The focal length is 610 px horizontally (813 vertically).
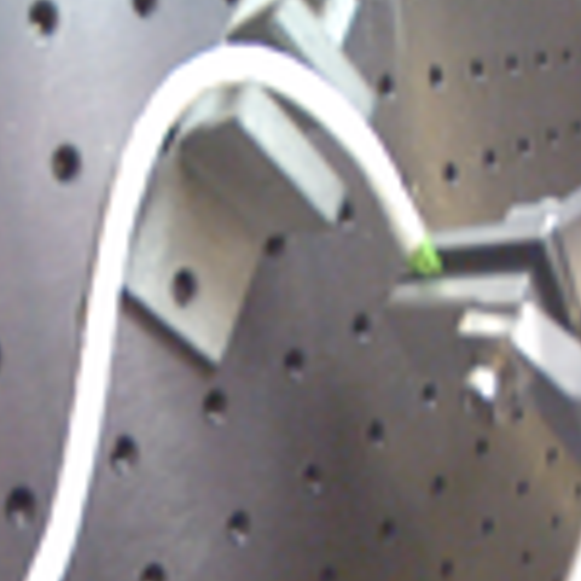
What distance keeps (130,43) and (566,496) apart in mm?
232

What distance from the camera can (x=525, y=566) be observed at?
9.16 inches

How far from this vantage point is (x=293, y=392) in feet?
0.522

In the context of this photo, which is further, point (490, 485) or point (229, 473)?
point (490, 485)

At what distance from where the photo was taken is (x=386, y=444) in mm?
180

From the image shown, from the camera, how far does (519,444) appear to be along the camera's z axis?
0.743 feet

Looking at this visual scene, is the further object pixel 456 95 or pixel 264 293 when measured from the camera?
pixel 456 95

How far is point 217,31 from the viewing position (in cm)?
14.4

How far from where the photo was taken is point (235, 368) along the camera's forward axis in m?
0.149

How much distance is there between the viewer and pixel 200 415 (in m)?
0.143

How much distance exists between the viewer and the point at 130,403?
0.132m

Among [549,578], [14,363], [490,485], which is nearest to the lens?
[14,363]

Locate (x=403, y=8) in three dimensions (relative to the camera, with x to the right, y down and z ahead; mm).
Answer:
(36, -67, 185)

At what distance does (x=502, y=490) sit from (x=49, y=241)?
177 mm

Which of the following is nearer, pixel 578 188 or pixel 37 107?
pixel 37 107

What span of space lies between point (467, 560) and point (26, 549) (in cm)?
15.4

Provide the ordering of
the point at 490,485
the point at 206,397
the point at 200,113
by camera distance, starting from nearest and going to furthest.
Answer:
1. the point at 200,113
2. the point at 206,397
3. the point at 490,485

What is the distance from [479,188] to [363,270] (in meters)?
0.062

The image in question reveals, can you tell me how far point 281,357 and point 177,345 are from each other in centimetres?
3.0

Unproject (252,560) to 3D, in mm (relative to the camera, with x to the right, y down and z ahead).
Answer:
(-10, 52, 152)

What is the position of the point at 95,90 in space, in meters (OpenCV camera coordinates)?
(-0.042, -0.033, 0.126)

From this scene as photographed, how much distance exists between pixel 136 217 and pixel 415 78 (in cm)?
10.0

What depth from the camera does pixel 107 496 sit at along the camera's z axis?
128 millimetres
